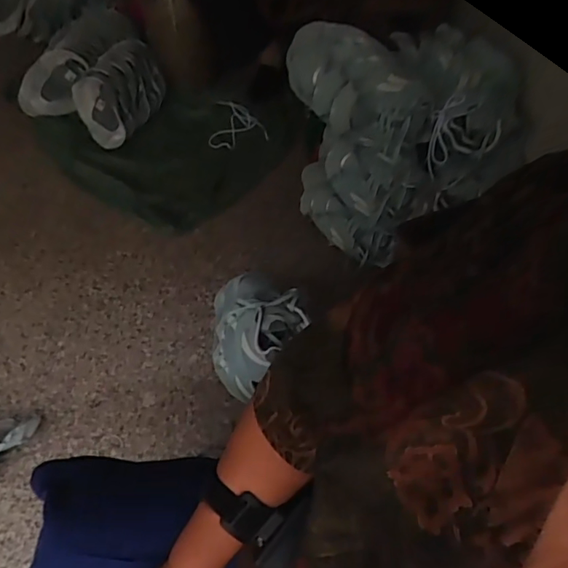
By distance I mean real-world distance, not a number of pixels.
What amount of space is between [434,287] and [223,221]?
1067mm

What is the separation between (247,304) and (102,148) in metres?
0.88

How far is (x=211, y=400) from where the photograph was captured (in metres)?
1.04

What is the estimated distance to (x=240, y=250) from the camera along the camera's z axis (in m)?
1.28

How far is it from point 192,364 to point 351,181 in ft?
1.67

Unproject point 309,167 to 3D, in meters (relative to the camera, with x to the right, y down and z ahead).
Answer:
(0.066, -0.298, 1.326)

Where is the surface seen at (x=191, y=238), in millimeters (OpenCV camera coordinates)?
(-230, -113, 1292)

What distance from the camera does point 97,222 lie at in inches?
51.65

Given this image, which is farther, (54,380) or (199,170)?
(199,170)

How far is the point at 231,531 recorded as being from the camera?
42.2 cm

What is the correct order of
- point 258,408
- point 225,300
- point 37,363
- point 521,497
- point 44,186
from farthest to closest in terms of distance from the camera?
point 44,186
point 37,363
point 225,300
point 258,408
point 521,497

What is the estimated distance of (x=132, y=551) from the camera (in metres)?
0.48

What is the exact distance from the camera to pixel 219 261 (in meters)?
1.26

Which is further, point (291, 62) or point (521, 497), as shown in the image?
point (291, 62)

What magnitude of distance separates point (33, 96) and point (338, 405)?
157.0 centimetres

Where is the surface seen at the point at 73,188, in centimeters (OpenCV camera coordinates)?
(-54.8, -24.7, 135.4)

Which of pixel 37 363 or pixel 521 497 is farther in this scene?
pixel 37 363

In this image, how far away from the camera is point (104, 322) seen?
1138 millimetres

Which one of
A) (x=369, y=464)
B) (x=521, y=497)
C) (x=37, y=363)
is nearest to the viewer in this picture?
(x=521, y=497)

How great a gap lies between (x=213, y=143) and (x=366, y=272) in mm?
629

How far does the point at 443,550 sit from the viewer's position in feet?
0.86

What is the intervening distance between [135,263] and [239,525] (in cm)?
91.3

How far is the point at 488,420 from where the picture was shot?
24.1 centimetres
